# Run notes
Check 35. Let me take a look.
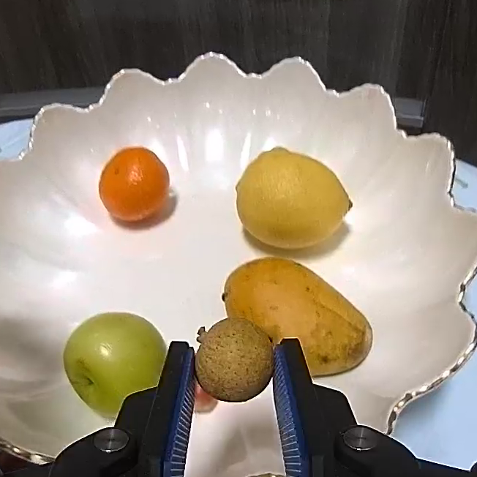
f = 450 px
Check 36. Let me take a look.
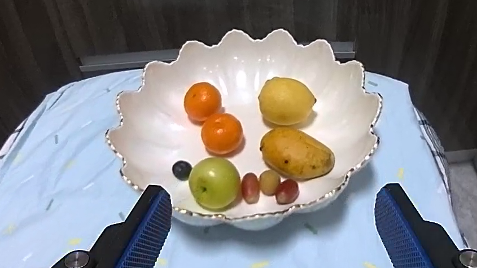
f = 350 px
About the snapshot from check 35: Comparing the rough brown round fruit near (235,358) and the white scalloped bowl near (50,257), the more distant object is the white scalloped bowl.
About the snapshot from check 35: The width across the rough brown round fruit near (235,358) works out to 2 cm.
